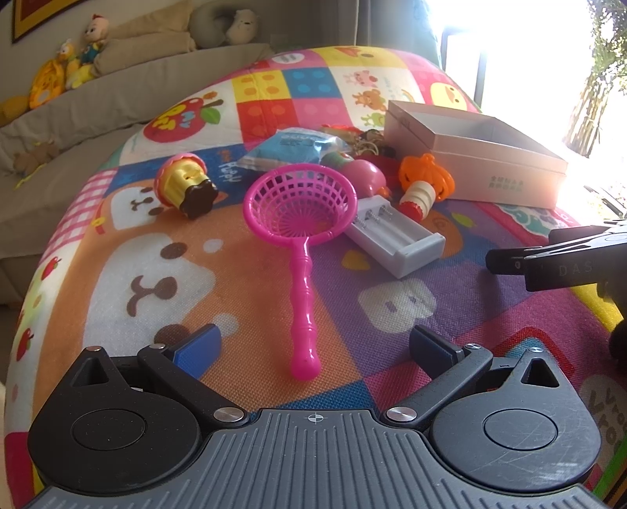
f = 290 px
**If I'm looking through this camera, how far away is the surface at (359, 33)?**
720 millimetres, roughly.

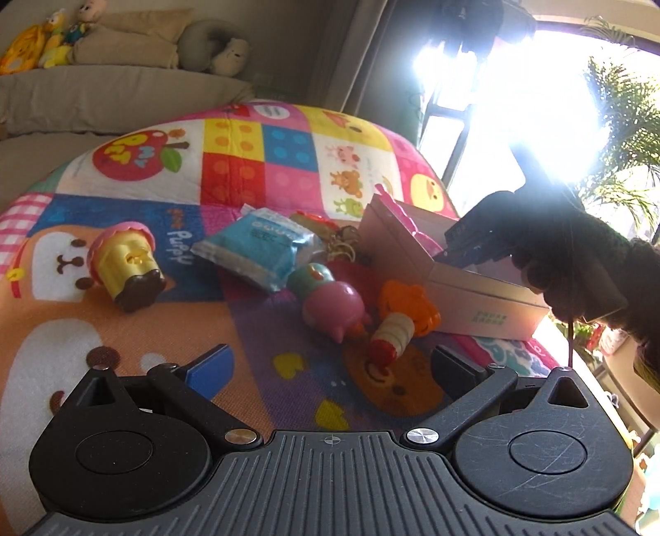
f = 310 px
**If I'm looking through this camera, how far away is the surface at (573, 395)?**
69 millimetres, roughly.

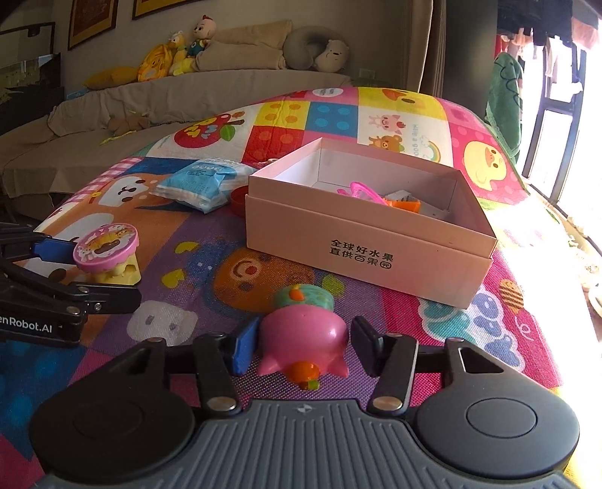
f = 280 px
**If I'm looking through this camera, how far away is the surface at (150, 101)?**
1211 millimetres, roughly.

